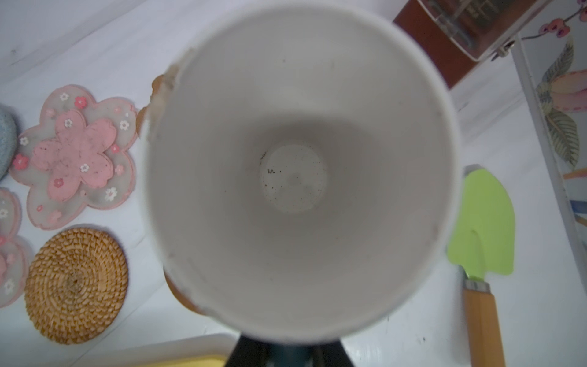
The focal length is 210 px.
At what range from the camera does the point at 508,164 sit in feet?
0.728

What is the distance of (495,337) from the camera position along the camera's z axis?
0.177m

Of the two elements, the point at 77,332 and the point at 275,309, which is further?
the point at 77,332

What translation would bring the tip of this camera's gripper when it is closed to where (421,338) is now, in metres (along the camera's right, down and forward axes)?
(0.134, 0.102, 0.108)

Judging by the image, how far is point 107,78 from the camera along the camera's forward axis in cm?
24.8

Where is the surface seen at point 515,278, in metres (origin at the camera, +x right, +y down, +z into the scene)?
(0.231, 0.099, 0.207)

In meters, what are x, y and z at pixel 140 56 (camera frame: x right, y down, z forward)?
(-0.177, -0.133, 0.251)

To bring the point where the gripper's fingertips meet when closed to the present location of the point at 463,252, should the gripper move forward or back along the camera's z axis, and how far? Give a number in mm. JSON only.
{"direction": "forward", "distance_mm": 110}

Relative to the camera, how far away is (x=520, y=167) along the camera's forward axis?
0.221 metres

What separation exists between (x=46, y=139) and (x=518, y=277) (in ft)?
1.743

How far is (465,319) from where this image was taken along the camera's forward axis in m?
0.203

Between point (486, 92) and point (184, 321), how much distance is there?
40.3 centimetres

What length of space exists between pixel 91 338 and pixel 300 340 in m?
0.280

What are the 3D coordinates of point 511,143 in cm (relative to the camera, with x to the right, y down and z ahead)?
(24.7, -3.0, 22.5)

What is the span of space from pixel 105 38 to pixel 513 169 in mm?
496

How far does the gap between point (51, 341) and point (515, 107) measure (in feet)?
1.805

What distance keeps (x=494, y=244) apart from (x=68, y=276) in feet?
1.445

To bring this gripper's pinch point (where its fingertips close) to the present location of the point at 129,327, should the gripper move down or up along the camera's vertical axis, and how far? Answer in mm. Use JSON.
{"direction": "down", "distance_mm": 99}

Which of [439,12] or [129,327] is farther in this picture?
[129,327]

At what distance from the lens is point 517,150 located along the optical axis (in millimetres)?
224

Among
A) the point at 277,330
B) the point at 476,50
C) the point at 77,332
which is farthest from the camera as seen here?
the point at 77,332

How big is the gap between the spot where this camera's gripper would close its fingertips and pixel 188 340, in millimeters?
184

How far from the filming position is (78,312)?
8.30 inches

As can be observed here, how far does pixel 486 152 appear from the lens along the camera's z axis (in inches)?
8.83

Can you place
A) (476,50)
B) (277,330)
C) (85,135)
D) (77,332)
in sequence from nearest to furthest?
(277,330) < (476,50) < (77,332) < (85,135)

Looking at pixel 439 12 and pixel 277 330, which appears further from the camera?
pixel 439 12

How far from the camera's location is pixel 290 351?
58 millimetres
